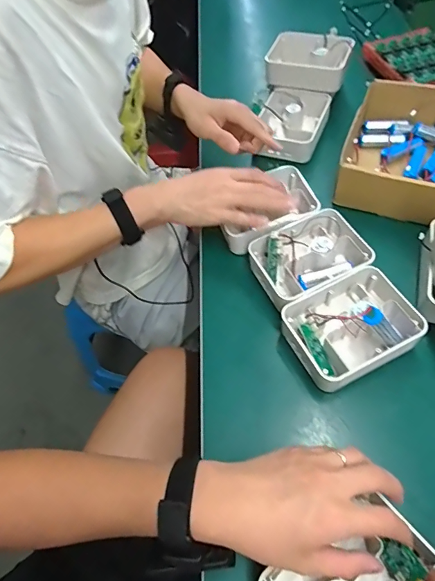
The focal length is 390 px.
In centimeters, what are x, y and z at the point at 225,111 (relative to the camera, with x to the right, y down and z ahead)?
(1.1, -24.2, 52.8)

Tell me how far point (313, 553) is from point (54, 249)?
15.56 inches

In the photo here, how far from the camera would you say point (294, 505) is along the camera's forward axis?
0.284 metres

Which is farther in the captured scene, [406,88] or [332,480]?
[406,88]

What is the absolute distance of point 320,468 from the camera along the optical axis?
0.307 meters

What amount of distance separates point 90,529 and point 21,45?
1.382 feet

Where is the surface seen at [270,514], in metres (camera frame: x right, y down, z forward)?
(0.039, 0.163, 0.285)

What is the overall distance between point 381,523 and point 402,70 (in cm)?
68.4

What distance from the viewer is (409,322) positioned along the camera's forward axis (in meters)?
0.419

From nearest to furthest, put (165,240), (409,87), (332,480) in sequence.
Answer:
(332,480)
(409,87)
(165,240)

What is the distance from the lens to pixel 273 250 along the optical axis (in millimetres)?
485

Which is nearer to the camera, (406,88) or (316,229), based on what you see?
(316,229)

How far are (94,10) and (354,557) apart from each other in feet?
1.837

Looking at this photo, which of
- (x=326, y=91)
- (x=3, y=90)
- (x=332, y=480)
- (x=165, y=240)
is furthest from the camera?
(x=165, y=240)

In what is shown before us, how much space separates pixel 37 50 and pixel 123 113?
0.188 metres

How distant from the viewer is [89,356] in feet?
3.420

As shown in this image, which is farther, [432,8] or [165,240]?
[432,8]

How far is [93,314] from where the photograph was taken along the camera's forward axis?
74.1 cm

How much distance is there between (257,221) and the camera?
0.480 meters

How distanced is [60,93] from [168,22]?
956 mm

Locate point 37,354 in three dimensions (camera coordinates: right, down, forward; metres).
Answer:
(-0.578, 0.205, 1.252)

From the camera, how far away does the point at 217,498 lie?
29.5cm

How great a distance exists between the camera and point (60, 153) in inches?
18.62
